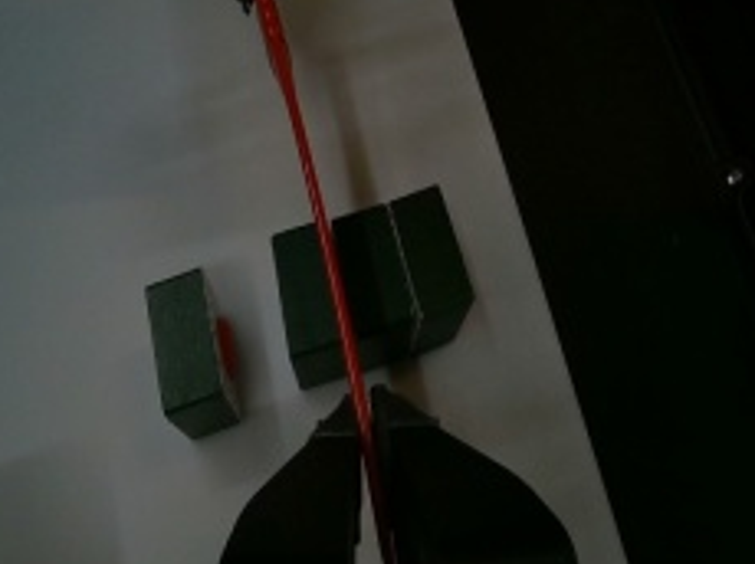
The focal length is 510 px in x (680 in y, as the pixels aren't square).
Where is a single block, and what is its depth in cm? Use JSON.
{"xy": [195, 355], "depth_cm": 17.0}
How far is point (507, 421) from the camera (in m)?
0.198
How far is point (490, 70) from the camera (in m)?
0.247
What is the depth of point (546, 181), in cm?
22.9
